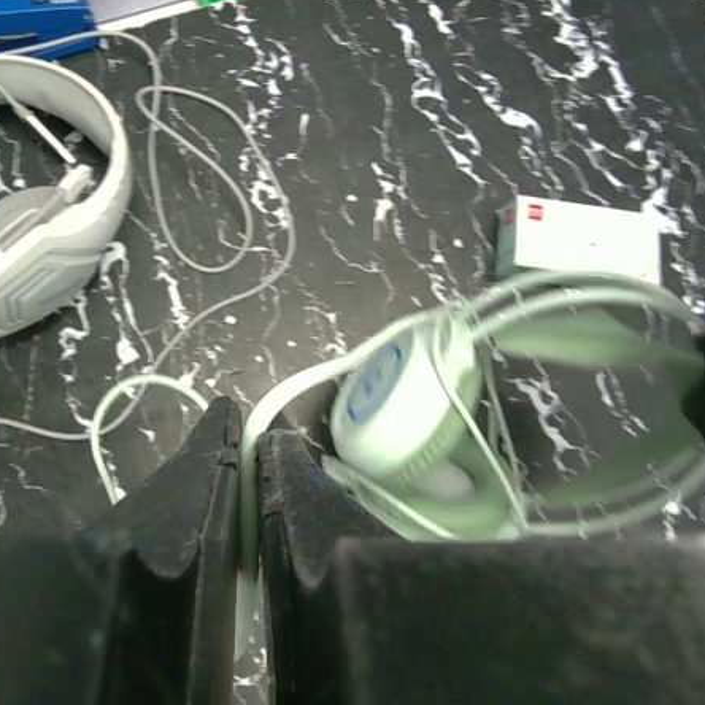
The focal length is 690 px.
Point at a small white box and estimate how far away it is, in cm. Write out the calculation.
Position in the image: (559, 235)
Edge pixels: (497, 235), (659, 243)
Span in pixels = sqrt((659 - 497)^2 + (243 - 235)^2) = 162 px
Physical span ≈ 12.1 cm
Distance = focal length * physical span / span in pixels = 690 * 12.1 / 162 = 51.5 cm
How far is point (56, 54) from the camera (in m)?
0.54
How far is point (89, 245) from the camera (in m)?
0.46
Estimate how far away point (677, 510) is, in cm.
51.3
